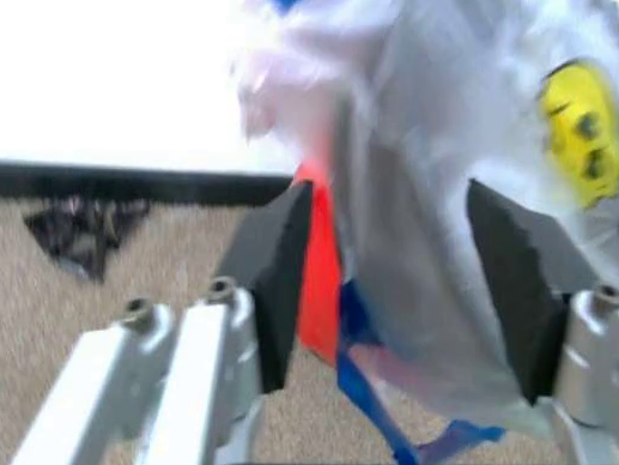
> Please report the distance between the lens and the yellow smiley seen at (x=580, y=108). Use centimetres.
It's about 23.9 centimetres away.
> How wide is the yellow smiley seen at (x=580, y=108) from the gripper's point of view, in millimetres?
Around 43 millimetres across.
